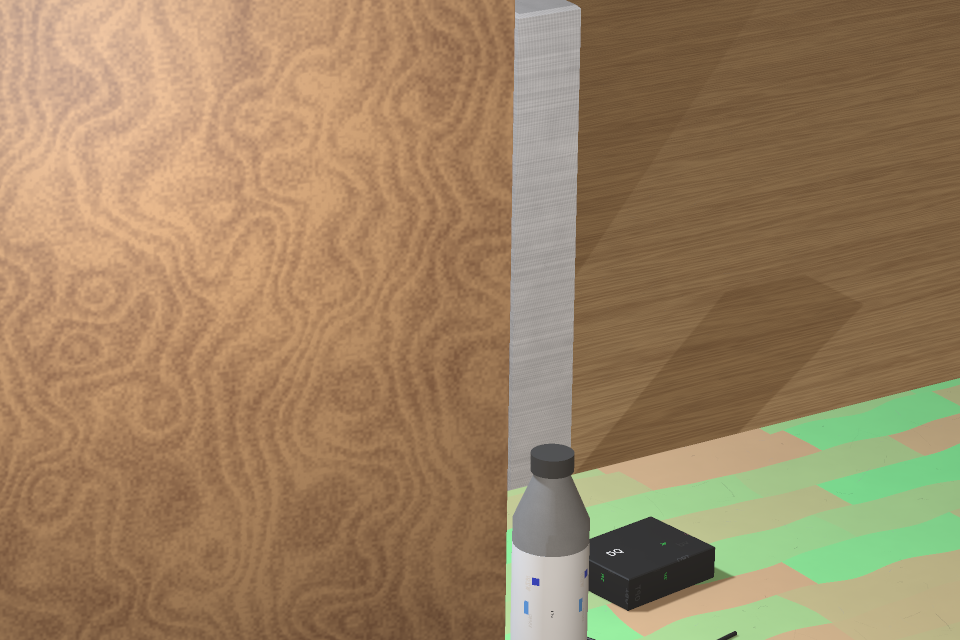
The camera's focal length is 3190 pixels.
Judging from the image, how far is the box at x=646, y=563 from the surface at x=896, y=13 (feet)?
12.4ft
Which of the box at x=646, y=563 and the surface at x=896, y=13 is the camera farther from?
The surface at x=896, y=13
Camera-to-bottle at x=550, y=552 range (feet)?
7.1ft
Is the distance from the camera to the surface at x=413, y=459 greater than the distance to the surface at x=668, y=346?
No
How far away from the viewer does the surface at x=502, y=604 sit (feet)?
6.2ft
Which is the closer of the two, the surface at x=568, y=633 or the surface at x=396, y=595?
The surface at x=396, y=595
